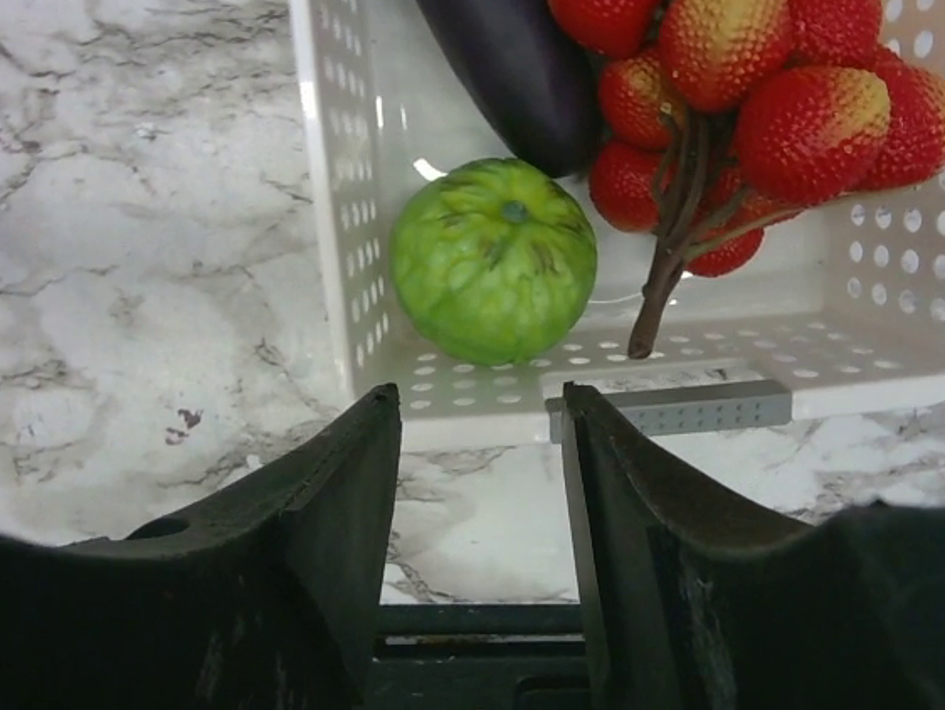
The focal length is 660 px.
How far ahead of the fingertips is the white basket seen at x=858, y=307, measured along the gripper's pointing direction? Close to 9.3 cm.
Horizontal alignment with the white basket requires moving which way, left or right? I'm going with right.
